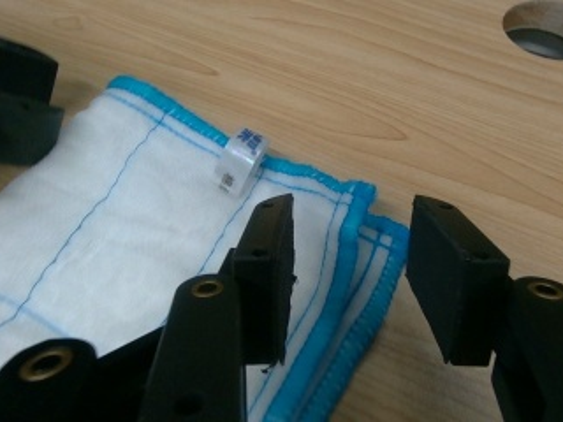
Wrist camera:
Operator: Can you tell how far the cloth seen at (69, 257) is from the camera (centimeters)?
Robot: I'd say 12.9 cm.
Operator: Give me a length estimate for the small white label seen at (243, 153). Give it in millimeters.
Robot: Estimated 23 mm.
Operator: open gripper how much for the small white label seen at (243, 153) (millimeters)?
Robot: 13 mm or so.
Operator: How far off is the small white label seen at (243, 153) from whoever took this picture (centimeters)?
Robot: Approximately 13.6 cm.
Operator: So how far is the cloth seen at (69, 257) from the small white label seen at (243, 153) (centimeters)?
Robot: I get 6.9 cm.
